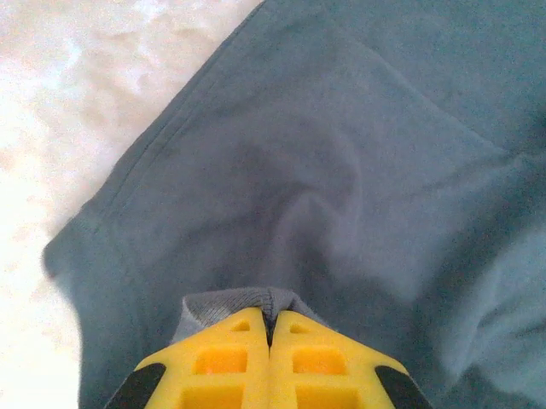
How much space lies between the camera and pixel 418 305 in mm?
184

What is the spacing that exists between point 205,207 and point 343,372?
114mm

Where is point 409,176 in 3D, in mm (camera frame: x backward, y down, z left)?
(-189, -17, -80)

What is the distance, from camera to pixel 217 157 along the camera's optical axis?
0.168 meters

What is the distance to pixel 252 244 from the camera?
17.0cm

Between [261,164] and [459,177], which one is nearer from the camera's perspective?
[261,164]

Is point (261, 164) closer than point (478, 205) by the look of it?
Yes

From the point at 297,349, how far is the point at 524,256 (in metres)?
0.186

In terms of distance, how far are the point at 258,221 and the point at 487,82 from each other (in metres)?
0.165

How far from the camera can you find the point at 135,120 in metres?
0.161

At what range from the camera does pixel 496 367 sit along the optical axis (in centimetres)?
18.9

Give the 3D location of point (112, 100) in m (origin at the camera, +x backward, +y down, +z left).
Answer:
(-0.159, -0.051, 0.074)

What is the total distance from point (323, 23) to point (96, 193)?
14.8 cm

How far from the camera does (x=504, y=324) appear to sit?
19.1cm

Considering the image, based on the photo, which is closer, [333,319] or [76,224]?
[76,224]

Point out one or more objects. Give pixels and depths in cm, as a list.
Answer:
- t-shirt (358, 170): 18.3 cm

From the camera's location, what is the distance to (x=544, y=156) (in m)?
0.208

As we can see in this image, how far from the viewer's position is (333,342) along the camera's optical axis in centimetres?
7.3
